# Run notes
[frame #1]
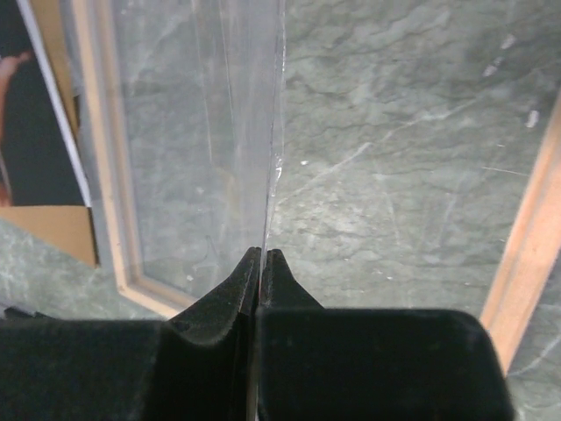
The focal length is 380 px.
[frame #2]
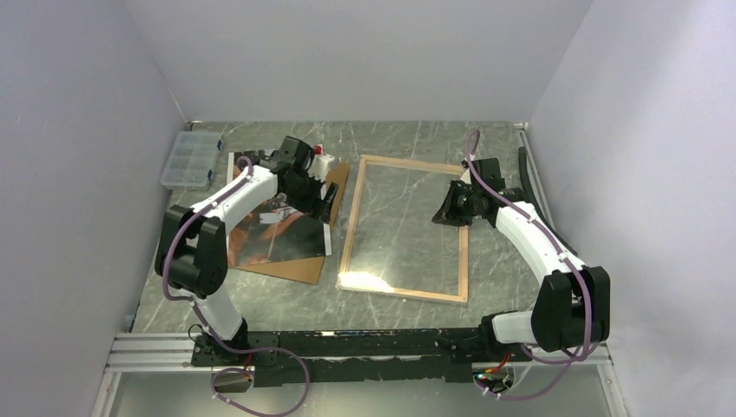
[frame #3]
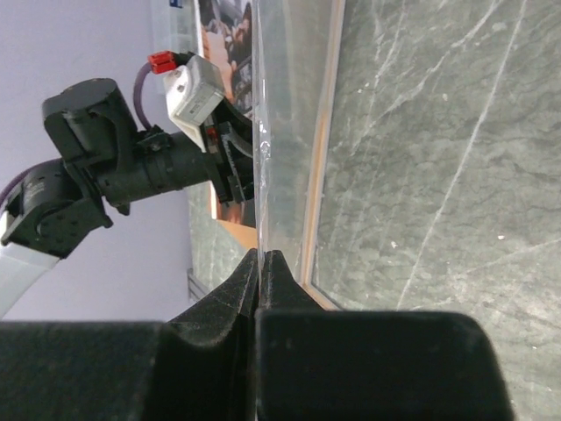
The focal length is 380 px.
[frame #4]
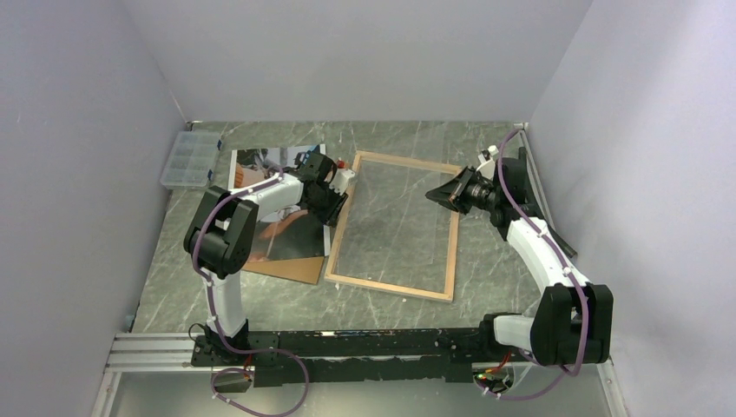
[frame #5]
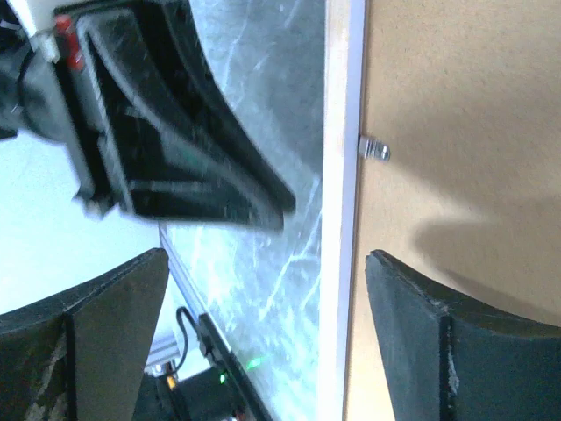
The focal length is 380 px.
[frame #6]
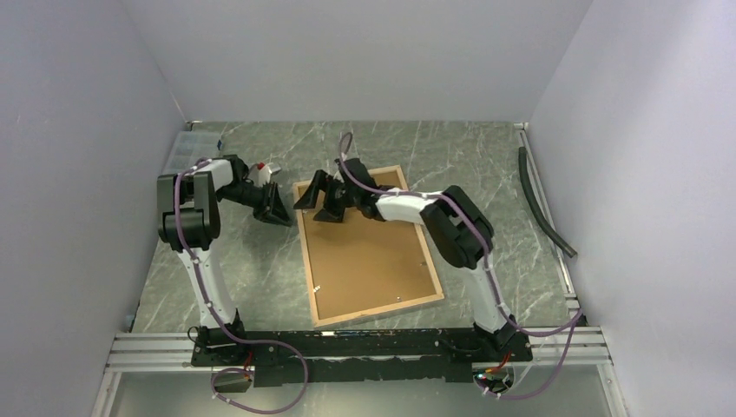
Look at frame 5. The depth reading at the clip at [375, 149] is 16 cm.
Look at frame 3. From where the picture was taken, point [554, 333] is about 23 cm away.
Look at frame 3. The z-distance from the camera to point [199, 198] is 80 cm.
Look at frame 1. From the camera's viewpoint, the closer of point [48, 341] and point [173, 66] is point [48, 341].
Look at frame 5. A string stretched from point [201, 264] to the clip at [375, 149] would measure 36 cm.
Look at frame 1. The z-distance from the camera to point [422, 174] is 22 cm.
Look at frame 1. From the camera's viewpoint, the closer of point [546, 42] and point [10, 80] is point [546, 42].
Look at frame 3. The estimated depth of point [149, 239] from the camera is 87 cm.
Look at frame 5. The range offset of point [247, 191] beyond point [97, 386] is 9 cm.
